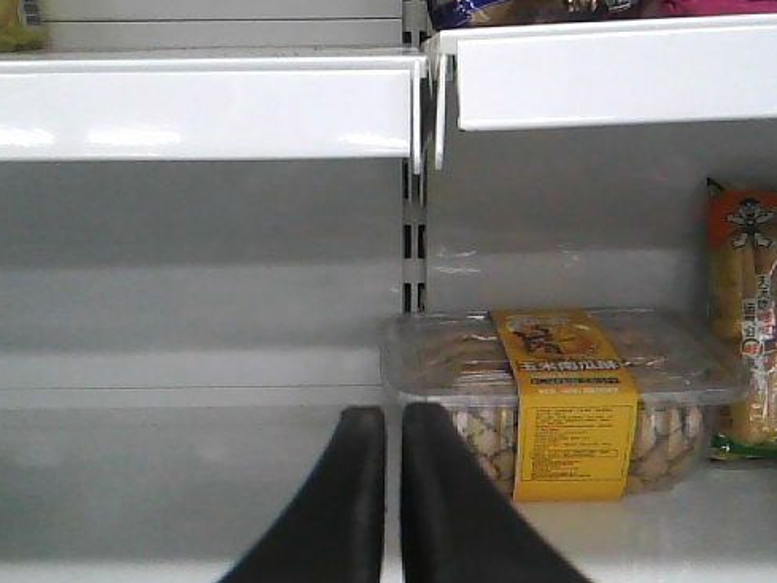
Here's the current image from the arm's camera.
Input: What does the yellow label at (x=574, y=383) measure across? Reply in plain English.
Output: Something like 7.3 centimeters.
